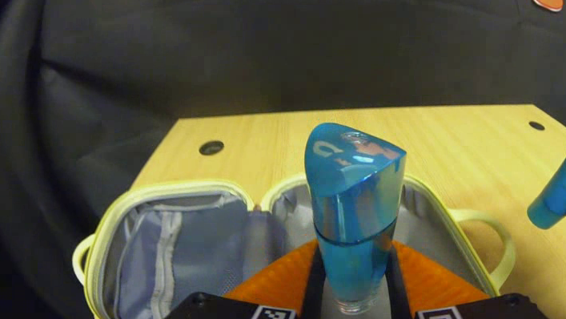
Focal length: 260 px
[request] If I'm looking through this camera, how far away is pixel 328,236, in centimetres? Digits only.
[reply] 9.9
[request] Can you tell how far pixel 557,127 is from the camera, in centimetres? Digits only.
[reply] 45.6
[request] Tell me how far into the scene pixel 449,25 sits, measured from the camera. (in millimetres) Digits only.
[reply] 407
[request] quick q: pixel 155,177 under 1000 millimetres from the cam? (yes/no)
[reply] Yes.
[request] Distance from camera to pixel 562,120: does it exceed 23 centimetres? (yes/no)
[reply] Yes.
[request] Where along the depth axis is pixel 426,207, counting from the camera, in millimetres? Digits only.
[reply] 287
